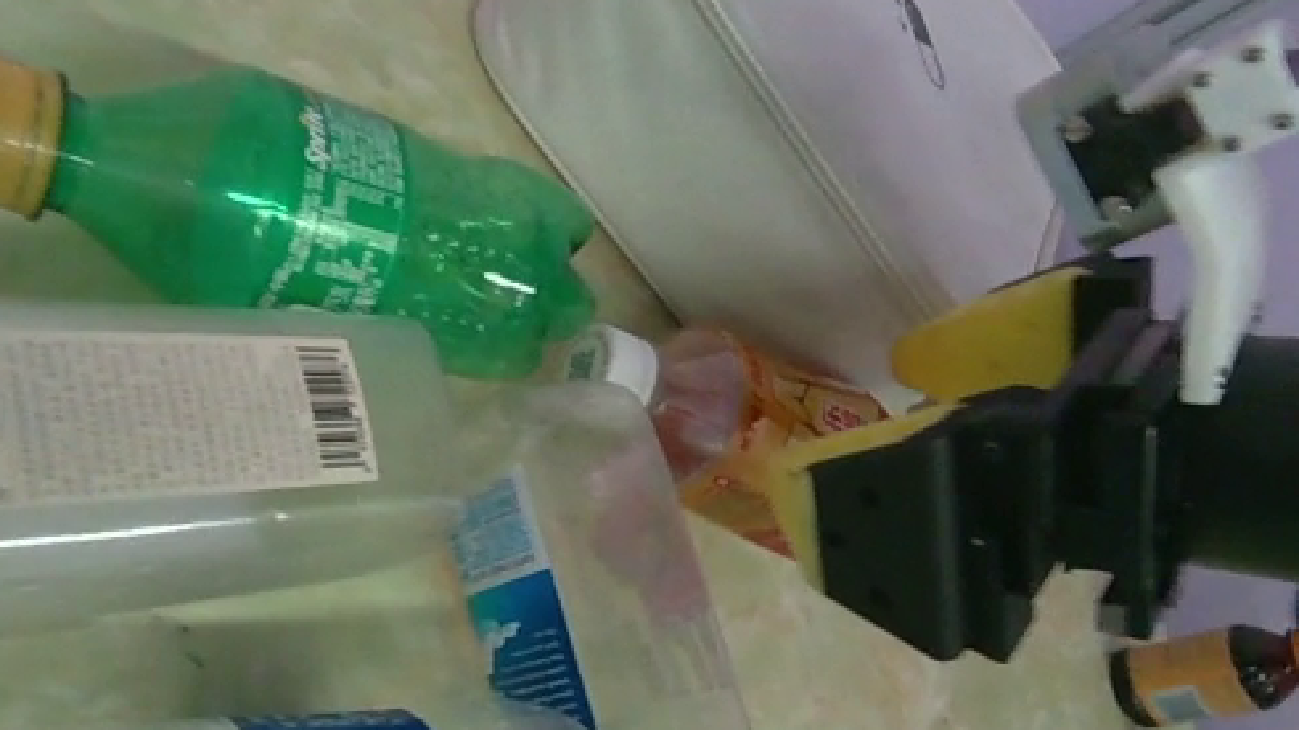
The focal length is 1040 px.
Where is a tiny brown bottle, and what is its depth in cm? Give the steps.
Position in the image: (1239, 670)
Edges: (1202, 632), (1220, 714)
Size in the image = sqrt((1220 - 1202)**2 + (714 - 632)**2) = 84 px
True size ~ 4.2 cm
Distance = focal length * true size / size in the image = 1040 * 4.2 / 84 = 52.0 cm
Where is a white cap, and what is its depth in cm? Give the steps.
Position in the image: (615, 355)
Edges: (569, 346), (657, 374)
Size in the image = sqrt((657 - 569)**2 + (374 - 346)**2) = 92 px
True size ~ 2.8 cm
Distance = focal length * true size / size in the image = 1040 * 2.8 / 92 = 31.7 cm
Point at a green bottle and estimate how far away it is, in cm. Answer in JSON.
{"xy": [244, 189], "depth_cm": 22.6}
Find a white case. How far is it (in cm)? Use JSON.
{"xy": [710, 30], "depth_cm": 32.8}
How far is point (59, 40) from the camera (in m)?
0.27
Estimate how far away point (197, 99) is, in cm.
22.8
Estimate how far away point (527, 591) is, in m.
0.27
